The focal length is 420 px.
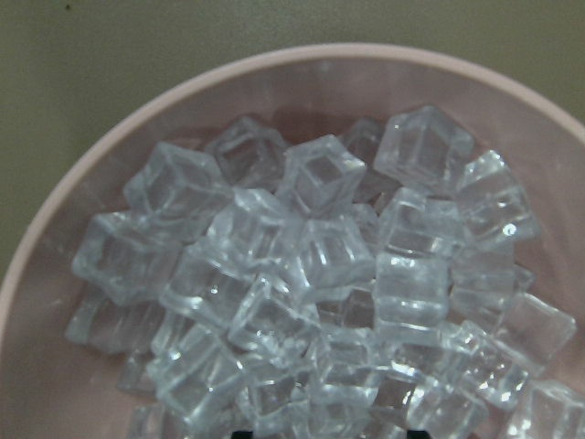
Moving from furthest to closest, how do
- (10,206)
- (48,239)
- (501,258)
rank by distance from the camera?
(10,206), (501,258), (48,239)

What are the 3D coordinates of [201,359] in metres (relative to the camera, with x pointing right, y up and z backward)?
(-0.032, -0.049, -0.146)

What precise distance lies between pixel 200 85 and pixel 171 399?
10.5 cm

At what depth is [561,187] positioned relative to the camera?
0.496ft

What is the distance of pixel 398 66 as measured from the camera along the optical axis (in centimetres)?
13.8

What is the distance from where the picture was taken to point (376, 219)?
0.153 m

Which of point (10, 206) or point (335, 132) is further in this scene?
point (10, 206)

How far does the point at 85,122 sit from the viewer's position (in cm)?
20.4

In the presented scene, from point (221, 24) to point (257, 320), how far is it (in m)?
0.142

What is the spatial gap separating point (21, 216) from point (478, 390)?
218 millimetres

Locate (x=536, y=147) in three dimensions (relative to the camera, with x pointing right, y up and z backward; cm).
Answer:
(8.6, 2.5, -14.9)

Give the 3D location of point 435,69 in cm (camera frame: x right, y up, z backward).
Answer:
(4.7, 4.9, -13.9)

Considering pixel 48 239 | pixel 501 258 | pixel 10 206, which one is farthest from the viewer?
pixel 10 206

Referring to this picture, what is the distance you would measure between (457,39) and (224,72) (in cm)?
13.6

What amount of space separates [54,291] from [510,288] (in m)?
0.155

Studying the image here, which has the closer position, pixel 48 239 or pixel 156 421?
pixel 48 239

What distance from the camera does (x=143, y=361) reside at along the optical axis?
152 millimetres

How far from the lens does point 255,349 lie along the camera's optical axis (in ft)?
0.484

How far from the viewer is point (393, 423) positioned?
0.528 feet

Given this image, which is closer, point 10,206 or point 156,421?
point 156,421

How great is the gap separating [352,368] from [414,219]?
58 millimetres

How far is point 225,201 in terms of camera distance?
13.8 cm

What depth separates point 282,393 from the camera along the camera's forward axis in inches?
5.97
